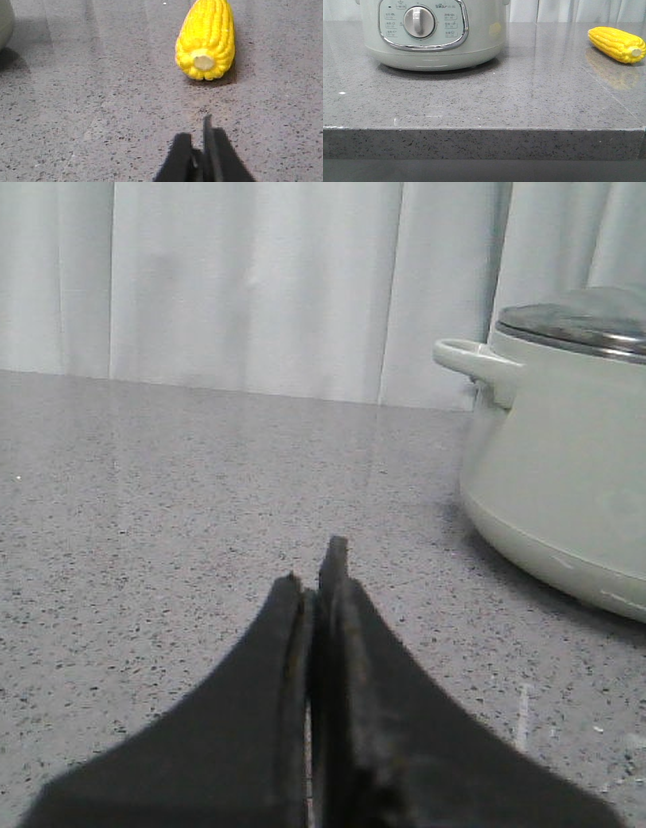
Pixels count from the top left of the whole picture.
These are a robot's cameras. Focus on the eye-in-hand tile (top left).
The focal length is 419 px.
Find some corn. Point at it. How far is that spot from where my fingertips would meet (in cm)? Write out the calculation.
Where the fingertips would meet: pixel (203, 164), depth ≈ 11.7 cm
Corn: pixel (205, 37), depth ≈ 34.8 cm
Forward = object depth − fingertip depth = 34.8 − 11.7 = 23.1 cm
Right of the fingertips ≈ 0.8 cm
Down from the fingertips ≈ -4.2 cm
Total distance = √(forward² + right² + down²) = √(23.1² + 0.8² + (-4.2)²) = 23.5 cm
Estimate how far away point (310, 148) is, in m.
0.268
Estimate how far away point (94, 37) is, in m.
0.493
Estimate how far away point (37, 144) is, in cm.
30.2
